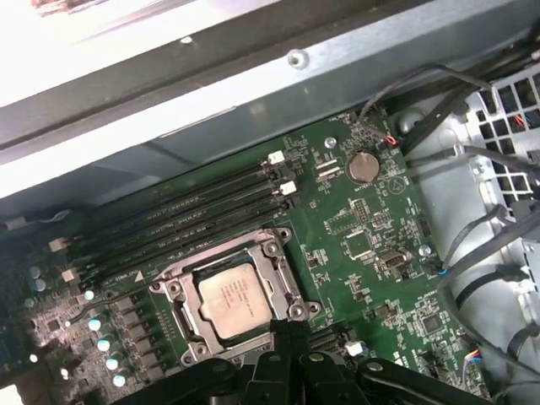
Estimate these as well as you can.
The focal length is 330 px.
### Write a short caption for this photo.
Green circuit board inside a metal case

### The round coin battery at (363, 166) is how far from the camera?
8.9 inches

### the depth at the cpu at (234, 298)?
8.8 inches

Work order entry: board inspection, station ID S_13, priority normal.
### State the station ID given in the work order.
S_13

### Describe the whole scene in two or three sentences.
The inside of a metal computer case is seen from above at an angle, with a green motherboard holding a processor, long dark memory slots and a round coin battery. Dark cables run along the right side near a perforated metal panel. A black gripper reaches in from the bottom, and bright light washes out the upper left corner.

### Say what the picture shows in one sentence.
A green motherboard with a processor in its socket sits inside a metal computer case, with a black gripper reaching in from the bottom edge.

### ok so the surface at (132, 290) and the surface at (111, 81), which one is further away from the camera in this shot
the surface at (132, 290)

